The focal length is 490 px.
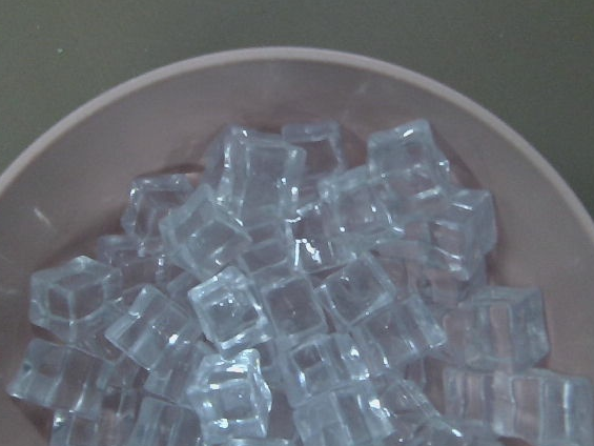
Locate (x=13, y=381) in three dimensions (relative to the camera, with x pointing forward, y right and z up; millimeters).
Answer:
(180, -105, -59)

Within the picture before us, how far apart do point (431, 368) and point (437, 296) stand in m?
0.03

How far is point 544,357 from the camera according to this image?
18.8cm

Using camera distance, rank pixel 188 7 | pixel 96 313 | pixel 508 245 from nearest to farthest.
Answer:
pixel 96 313
pixel 508 245
pixel 188 7

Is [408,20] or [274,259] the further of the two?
[408,20]

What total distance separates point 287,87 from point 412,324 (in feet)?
0.33

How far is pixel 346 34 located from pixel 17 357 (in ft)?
0.66

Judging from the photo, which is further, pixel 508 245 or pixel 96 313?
pixel 508 245

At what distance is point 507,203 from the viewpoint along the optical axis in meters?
0.20

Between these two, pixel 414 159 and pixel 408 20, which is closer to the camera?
pixel 414 159

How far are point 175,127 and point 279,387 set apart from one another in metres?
0.11

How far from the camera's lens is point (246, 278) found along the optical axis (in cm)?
17.8

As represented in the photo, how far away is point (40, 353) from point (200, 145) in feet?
0.31

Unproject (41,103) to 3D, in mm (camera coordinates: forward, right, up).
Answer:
(230, -122, 57)

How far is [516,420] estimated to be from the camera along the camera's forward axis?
0.595ft

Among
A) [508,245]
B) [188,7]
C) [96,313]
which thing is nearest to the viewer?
[96,313]

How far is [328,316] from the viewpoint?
0.597 feet

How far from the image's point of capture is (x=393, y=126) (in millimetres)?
179

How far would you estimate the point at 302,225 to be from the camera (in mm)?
178

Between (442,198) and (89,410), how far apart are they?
0.15 m

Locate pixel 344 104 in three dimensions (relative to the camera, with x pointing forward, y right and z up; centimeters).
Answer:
(17.7, 1.7, 4.3)

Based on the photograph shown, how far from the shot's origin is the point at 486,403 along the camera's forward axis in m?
0.19

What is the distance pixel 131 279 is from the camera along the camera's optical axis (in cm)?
17.7
